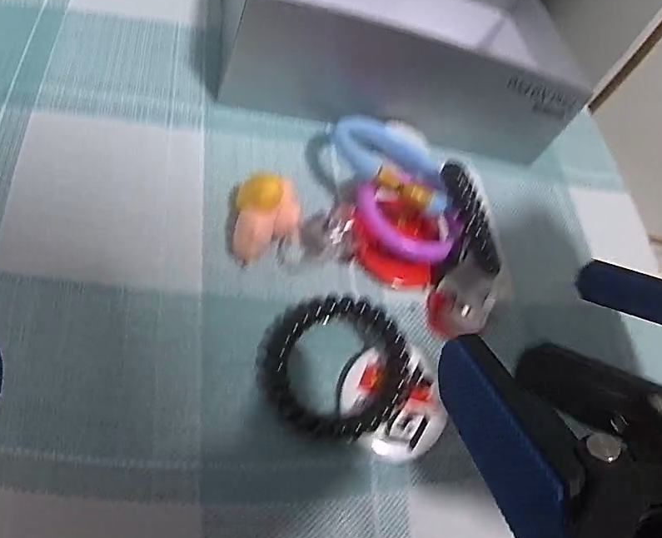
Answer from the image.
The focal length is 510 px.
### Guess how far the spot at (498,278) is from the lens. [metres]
Approximately 0.233 metres.

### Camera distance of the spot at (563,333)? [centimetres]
Approximately 23.5 centimetres.

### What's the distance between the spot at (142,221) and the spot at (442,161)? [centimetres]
Approximately 15.3 centimetres.

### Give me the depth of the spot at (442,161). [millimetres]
Approximately 256 millimetres.

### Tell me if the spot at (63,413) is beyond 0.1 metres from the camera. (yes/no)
Yes.

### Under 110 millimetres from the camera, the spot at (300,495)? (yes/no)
No.

